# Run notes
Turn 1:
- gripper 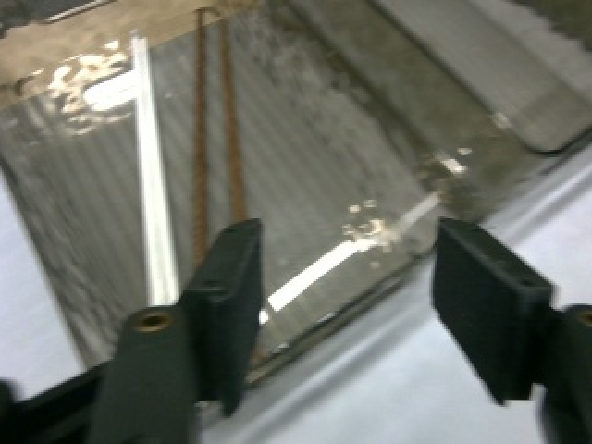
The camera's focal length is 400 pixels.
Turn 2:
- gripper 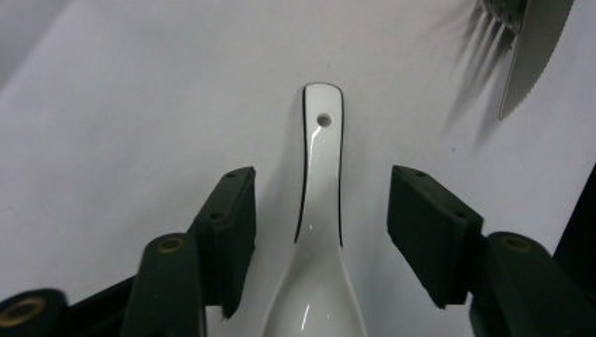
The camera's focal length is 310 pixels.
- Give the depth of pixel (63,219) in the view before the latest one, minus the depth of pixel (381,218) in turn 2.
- 9.0 cm
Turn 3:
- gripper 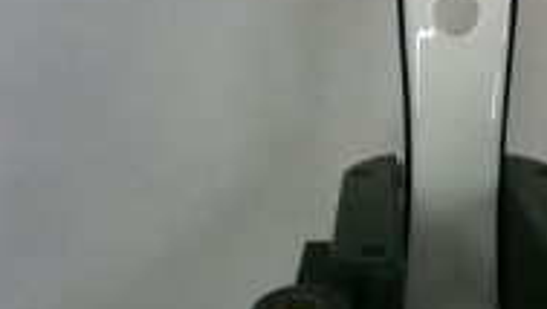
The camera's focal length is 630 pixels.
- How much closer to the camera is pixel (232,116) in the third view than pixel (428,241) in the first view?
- 9.9 cm
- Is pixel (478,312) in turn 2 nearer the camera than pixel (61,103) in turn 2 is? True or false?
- true
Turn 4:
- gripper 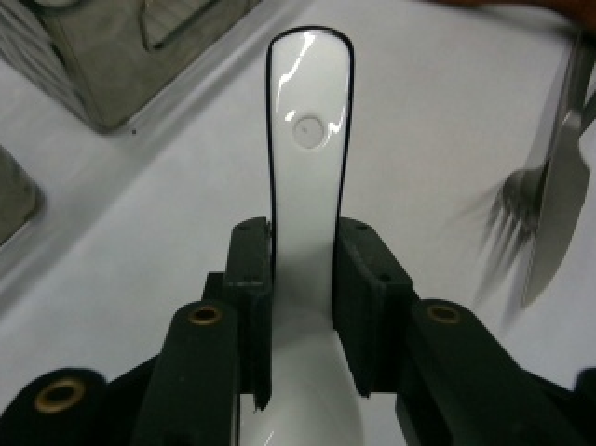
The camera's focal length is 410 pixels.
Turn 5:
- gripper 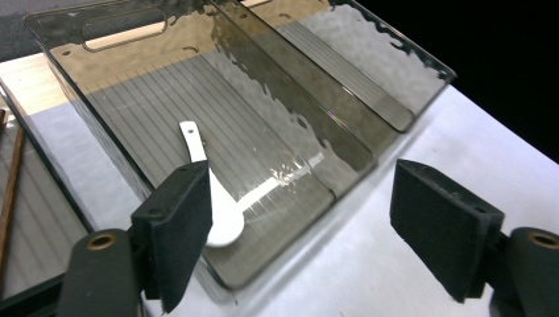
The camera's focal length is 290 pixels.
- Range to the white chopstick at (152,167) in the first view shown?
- 24.4 cm
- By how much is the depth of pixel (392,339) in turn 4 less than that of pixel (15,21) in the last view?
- 104.8 cm
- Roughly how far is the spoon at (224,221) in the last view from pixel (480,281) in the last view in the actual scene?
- 18.6 cm
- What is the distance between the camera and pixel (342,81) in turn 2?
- 13.9 cm
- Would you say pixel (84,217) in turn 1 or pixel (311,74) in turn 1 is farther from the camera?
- pixel (311,74) in turn 1
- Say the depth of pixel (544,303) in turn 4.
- 21.3 cm
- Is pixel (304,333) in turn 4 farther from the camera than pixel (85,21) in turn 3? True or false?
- false
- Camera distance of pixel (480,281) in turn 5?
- 6.8 cm
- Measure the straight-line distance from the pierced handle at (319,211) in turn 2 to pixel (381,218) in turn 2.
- 2.9 cm
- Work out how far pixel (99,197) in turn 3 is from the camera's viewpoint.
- 13.5 cm
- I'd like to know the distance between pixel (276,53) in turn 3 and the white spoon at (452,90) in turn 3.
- 5.3 cm
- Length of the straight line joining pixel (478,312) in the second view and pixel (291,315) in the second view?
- 7.4 cm
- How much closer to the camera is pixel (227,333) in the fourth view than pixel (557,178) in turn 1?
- 19.0 cm
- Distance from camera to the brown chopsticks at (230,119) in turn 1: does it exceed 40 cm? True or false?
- false
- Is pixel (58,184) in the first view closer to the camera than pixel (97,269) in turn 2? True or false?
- false
